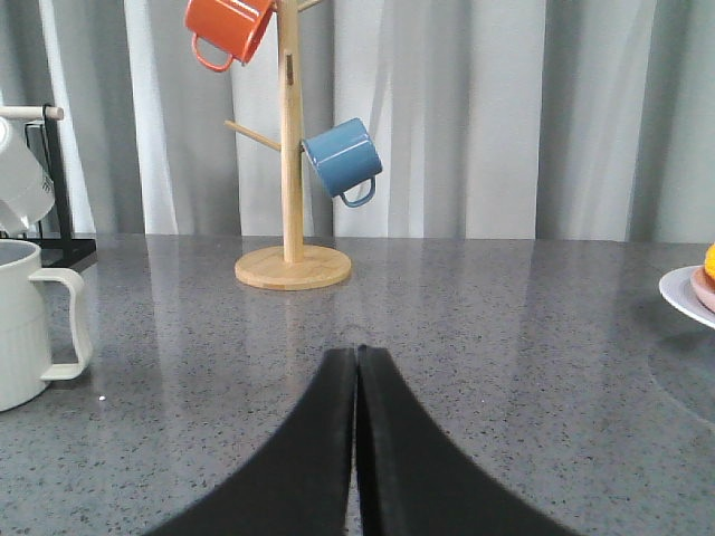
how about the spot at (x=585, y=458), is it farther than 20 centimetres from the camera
Yes.
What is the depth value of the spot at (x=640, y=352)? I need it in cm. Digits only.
44.7
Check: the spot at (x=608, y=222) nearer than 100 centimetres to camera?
Yes.
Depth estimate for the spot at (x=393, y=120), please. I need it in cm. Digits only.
71.6
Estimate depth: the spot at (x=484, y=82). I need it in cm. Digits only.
70.4
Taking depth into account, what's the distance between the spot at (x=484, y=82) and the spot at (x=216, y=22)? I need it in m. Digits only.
0.349
